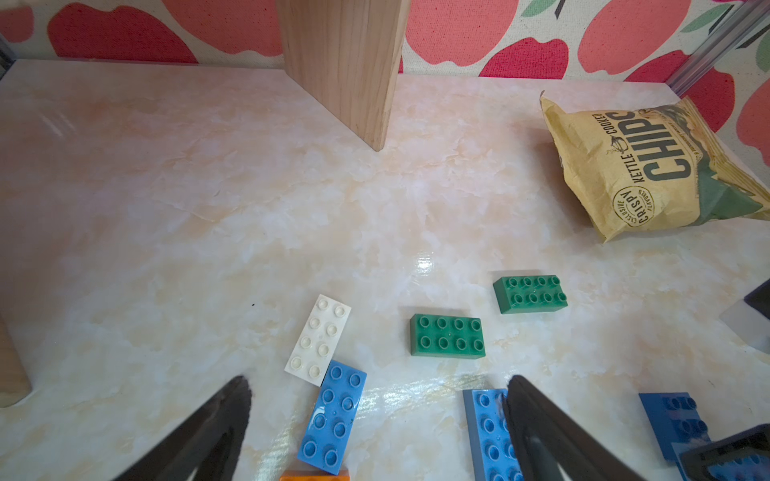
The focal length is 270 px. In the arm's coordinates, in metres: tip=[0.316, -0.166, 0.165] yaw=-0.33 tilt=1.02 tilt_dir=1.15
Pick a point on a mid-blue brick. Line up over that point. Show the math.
Mid-blue brick: at (325, 441)
Where the gripper would land: (356, 400)
Offset right in the image ≈ -0.022 m
Offset up in the image ≈ -0.025 m
Image right, in the arm's axes = (cos(yaw), sin(yaw)) = (cos(-0.33), sin(-0.33)) = (0.946, -0.324)
Image up, in the arm's axes = (-sin(yaw), cos(yaw)) = (0.324, 0.946)
Move = offset right × image right + offset up × image up = -0.022 × (0.946, -0.324) + (-0.025) × (0.324, 0.946) = (-0.029, -0.017) m
Target = tip + move = (0.316, -0.166) + (-0.029, -0.017) = (0.287, -0.183) m
Distance to move = √((-0.029)² + (-0.017)²) = 0.034 m
Lined up already (within 0.02 m)? 0.034 ≥ 0.02, so no
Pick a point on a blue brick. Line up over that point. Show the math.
Blue brick: at (672, 408)
Where the gripper would land: (356, 400)
Offset right in the image ≈ 0.273 m
Offset up in the image ≈ -0.007 m
Image right, in the arm's axes = (cos(yaw), sin(yaw)) = (cos(-0.33), sin(-0.33)) = (0.946, -0.324)
Image up, in the arm's axes = (-sin(yaw), cos(yaw)) = (0.324, 0.946)
Move = offset right × image right + offset up × image up = 0.273 × (0.946, -0.324) + (-0.007) × (0.324, 0.946) = (0.256, -0.095) m
Target = tip + move = (0.316, -0.166) + (0.256, -0.095) = (0.572, -0.261) m
Distance to move = √(0.256² + (-0.095)²) = 0.273 m
Lined up already (within 0.02 m)? 0.273 ≥ 0.02, so no
